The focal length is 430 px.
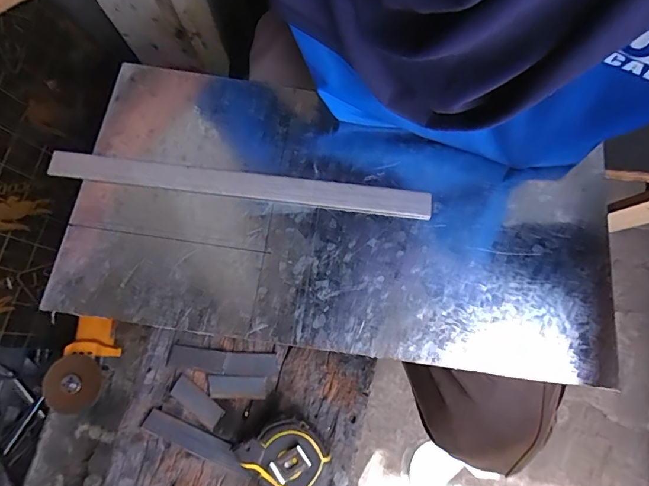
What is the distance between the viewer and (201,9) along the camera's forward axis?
0.681 meters

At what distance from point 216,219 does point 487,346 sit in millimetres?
269

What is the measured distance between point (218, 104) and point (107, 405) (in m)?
0.581

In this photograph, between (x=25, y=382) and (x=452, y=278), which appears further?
(x=25, y=382)

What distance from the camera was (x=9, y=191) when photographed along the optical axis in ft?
2.261

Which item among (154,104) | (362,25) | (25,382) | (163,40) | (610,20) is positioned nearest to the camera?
(610,20)

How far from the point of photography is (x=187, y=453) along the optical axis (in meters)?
0.439

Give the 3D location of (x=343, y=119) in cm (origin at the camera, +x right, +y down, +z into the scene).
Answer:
(1.9, -12.3, 42.7)

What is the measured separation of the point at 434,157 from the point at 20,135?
659 mm

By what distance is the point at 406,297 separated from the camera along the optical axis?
1.251ft

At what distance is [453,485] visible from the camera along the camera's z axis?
800mm

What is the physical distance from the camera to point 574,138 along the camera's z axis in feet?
1.021

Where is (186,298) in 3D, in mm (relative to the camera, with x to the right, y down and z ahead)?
(-120, 49, 375)

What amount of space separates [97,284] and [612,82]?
413 millimetres

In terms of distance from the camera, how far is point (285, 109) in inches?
17.29

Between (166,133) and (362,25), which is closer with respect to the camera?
(362,25)

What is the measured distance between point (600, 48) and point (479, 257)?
0.726 feet

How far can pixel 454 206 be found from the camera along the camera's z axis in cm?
41.6

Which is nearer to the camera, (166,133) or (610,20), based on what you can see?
(610,20)

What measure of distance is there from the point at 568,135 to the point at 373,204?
169mm

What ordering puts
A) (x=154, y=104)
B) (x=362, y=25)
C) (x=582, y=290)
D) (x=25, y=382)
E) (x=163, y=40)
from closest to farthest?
(x=362, y=25) → (x=582, y=290) → (x=154, y=104) → (x=163, y=40) → (x=25, y=382)

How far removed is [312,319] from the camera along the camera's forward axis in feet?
1.220

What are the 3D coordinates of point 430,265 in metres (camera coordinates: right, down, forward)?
(0.098, 0.021, 0.392)
